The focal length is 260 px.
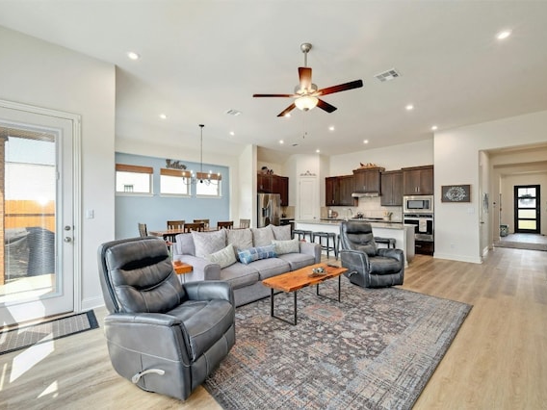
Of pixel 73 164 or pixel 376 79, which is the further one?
pixel 376 79

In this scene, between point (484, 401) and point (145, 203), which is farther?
point (145, 203)

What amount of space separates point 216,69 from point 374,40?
6.70ft

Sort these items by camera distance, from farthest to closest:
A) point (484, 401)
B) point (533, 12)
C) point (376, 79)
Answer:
point (376, 79) → point (533, 12) → point (484, 401)

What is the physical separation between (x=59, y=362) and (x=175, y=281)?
1.12 meters

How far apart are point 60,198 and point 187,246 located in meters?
1.63

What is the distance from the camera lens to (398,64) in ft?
11.4

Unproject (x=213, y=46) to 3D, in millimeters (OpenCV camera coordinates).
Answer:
(-728, -1901, 3062)

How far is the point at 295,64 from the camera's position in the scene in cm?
342

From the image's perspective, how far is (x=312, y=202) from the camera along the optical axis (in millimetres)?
9268

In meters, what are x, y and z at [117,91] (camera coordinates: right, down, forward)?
(-2.62, -1.90, 4.23)

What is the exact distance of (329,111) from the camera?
3449 millimetres

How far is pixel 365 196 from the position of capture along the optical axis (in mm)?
8901

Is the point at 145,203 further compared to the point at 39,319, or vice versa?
the point at 145,203

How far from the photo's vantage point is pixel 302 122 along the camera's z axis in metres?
5.91

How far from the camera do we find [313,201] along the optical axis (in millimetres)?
9261

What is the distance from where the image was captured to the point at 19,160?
9.29 feet

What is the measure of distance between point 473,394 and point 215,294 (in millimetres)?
2061

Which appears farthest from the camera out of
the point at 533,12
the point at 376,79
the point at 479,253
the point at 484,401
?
the point at 479,253

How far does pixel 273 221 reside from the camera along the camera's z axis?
875 cm

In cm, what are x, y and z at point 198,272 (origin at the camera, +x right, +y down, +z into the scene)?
(-92, 83, 311)

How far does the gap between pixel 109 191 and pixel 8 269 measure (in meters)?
1.32

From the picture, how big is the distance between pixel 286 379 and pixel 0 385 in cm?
213
